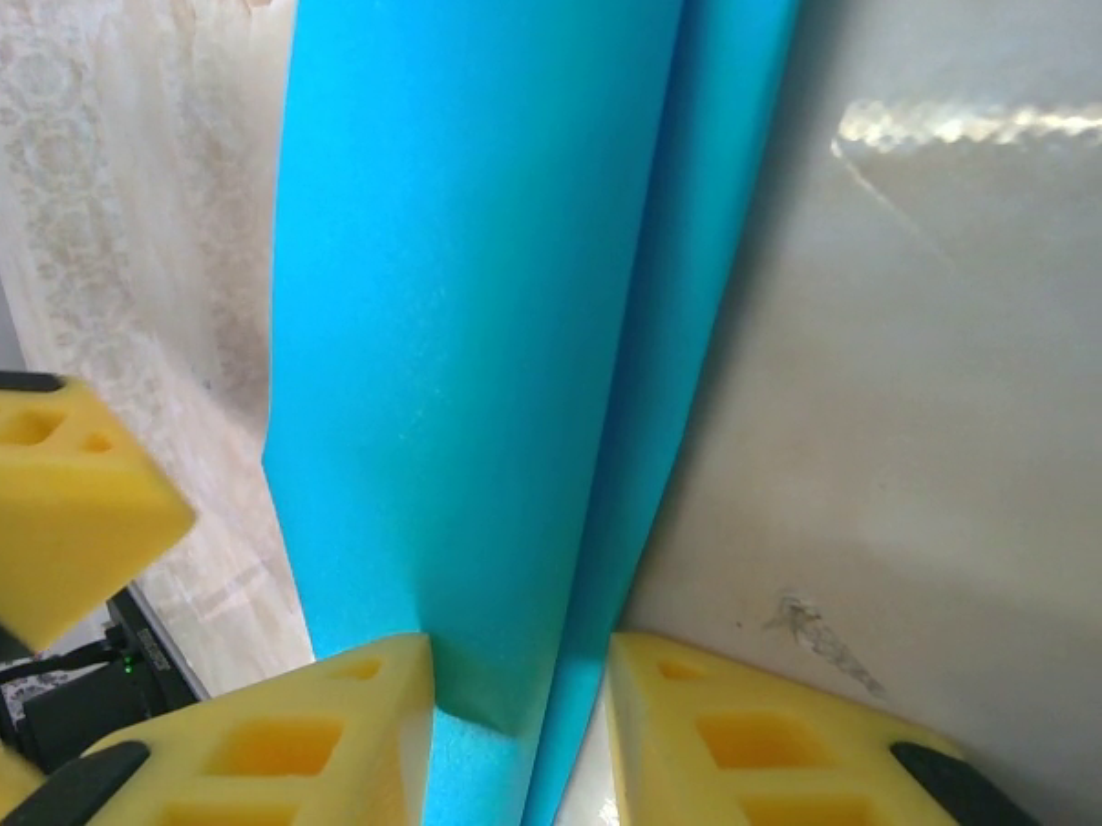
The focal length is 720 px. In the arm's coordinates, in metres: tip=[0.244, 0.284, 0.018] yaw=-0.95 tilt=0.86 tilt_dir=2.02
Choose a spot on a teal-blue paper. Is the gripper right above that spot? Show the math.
Teal-blue paper: pixel (474, 103)
Spot straight below the gripper: (527, 664)
Gap right in the picture ≈ -0.003 m
Gap up in the picture ≈ 0.068 m
Picture right, in the arm's axes = (cos(yaw), sin(yaw)) = (cos(-0.95), sin(-0.95)) = (0.582, -0.813)
Picture up, in the arm's axes = (-sin(yaw), cos(yaw)) = (0.813, 0.582)
Move = gap right * picture right + gap up * picture up = -0.003 * (0.582, -0.813) + 0.068 * (0.813, 0.582) = (0.054, 0.042) m
New position = tip + move = (0.244, 0.284) + (0.054, 0.042) = (0.298, 0.326) m
Distance to move = sqrt(0.054^2 + 0.042^2) = 0.068 m
Lined up (within 0.02 m)? 0.068 >= 0.02, so no
